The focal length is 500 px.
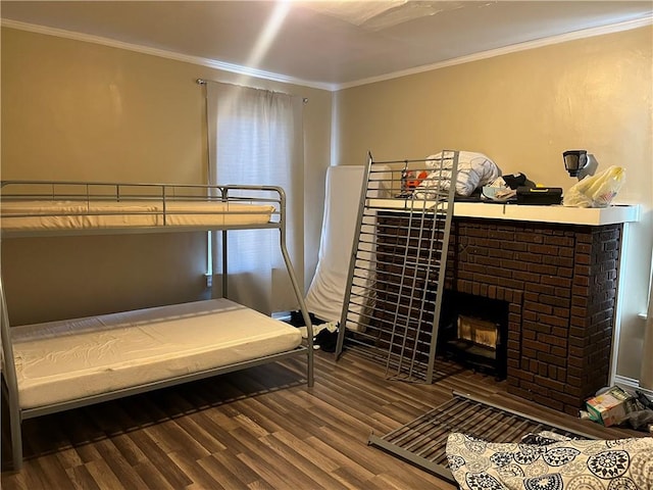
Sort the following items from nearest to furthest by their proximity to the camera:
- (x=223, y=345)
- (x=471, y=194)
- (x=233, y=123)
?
(x=223, y=345) < (x=471, y=194) < (x=233, y=123)

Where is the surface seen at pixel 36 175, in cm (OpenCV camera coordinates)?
(-205, -49, 353)

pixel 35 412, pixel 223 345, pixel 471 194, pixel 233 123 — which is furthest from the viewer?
pixel 233 123

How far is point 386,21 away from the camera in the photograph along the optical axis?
10.1 ft

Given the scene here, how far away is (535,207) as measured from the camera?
3143 millimetres

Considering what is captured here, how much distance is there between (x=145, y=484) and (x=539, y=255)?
102 inches

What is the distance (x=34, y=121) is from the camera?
3490 millimetres

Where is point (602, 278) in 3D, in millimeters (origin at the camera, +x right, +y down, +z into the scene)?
(1726, 207, 3121)

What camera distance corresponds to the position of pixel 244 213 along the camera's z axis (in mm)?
3293

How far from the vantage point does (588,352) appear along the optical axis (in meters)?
3.07

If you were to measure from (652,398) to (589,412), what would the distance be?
0.53 metres

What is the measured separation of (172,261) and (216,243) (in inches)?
16.0

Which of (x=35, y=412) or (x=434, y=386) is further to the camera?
(x=434, y=386)

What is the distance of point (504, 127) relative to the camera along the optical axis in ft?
12.5

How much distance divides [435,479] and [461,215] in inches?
72.4

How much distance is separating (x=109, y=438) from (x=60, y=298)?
1.45 m

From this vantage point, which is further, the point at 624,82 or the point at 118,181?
the point at 118,181

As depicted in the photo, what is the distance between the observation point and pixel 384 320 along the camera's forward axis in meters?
4.07

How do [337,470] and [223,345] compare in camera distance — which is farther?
[223,345]

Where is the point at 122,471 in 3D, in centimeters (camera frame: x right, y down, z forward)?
(-97, 108, 238)

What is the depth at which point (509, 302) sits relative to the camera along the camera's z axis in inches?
133

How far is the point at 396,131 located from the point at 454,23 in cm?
152

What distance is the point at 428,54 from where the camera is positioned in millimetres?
3938
